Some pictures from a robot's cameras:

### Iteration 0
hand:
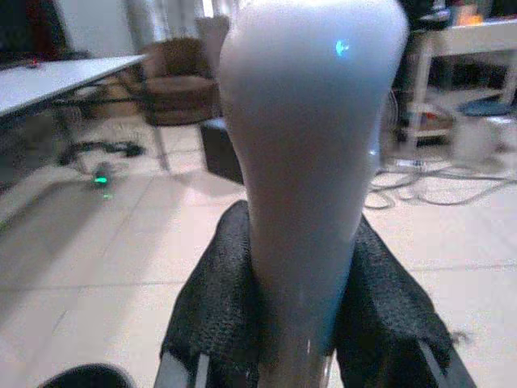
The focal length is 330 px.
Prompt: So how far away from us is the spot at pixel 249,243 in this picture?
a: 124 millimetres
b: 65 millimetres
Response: b


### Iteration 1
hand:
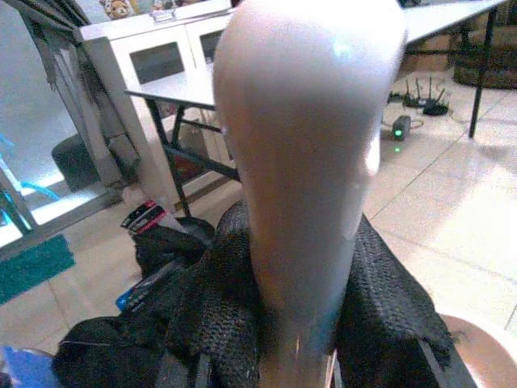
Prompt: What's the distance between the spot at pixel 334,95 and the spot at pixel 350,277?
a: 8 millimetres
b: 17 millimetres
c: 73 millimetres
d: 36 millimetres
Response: d

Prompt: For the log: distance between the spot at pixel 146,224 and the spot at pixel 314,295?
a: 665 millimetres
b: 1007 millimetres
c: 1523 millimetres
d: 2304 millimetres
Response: b

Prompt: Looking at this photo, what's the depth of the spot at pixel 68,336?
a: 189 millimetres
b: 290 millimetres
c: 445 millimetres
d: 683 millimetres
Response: d

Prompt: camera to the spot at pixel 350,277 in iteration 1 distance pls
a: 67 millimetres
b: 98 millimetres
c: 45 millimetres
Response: a

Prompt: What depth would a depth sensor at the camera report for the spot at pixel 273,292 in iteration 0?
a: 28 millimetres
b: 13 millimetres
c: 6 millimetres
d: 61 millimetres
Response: d

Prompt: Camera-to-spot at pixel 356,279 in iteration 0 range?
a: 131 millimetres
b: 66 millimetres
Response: b

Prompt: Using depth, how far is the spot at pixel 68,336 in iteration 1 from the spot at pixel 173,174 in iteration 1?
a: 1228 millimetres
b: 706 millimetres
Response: b

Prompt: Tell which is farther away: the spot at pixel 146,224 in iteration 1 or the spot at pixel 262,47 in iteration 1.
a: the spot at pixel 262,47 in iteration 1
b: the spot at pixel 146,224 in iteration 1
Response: b

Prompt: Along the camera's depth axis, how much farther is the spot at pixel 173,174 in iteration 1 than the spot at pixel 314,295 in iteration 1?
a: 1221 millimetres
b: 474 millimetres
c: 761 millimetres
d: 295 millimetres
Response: a

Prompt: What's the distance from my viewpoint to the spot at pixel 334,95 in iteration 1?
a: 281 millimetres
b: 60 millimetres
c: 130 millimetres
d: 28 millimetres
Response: b

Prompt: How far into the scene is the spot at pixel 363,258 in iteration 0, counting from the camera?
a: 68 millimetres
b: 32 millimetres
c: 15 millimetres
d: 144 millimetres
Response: a

